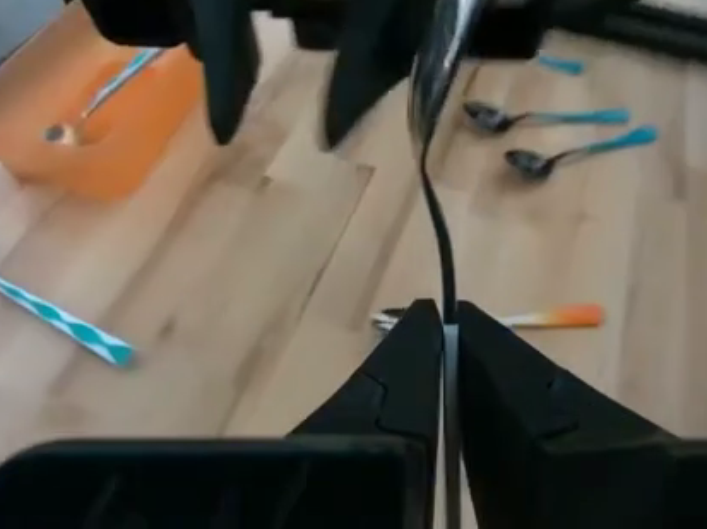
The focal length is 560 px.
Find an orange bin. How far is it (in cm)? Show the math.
Position in the image: (33, 98)
Opposite edges: (24, 46), (156, 160)
Span in the image = sqrt((156 - 24)^2 + (160 - 46)^2) = 174 px
Physical span ≈ 15.1 cm
Distance from the camera = focal length * physical span / span in the image = 560 * 15.1 / 174 = 48.6 cm
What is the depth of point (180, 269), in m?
0.416
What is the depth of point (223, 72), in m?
0.184
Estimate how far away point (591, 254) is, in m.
0.444
